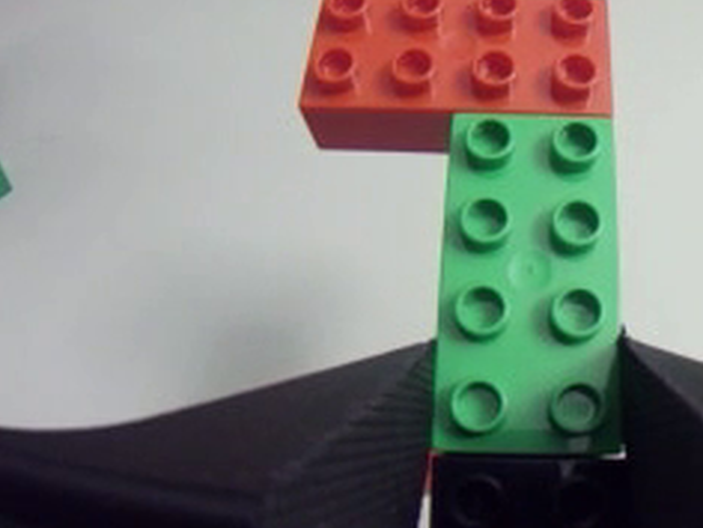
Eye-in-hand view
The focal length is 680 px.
<question>How much distance separates the camera from the surface at x=647, y=320? Give it in cm.</question>
<answer>30.8</answer>
<question>farther from camera: the surface at x=189, y=293 or the long green brick at x=534, y=275?</question>
<answer>surface at x=189, y=293</answer>
<question>7 centimetres: is the long red brick at x=460, y=52 farther than that from the camera? Yes or no?</question>
<answer>yes</answer>
<question>With the surface at x=531, y=82 as zero, what's the depth of the surface at x=400, y=192? Give it in cm.</question>
<answer>24.3</answer>
<question>Which has the lower depth value, the surface at x=317, y=362 or the surface at x=67, y=195?</question>
<answer>surface at x=317, y=362</answer>
<question>Find the depth of the surface at x=588, y=186. Give it in cm.</question>
<answer>12.2</answer>
<question>Now find how far the long red brick at x=460, y=52 is from the long green brick at x=534, y=275. Give it in cm.</question>
<answer>5.2</answer>
<question>Not the pixel distance, the real one: how far is the surface at x=531, y=82 from the surface at x=400, y=192? Give it in cm.</question>
<answer>24.3</answer>
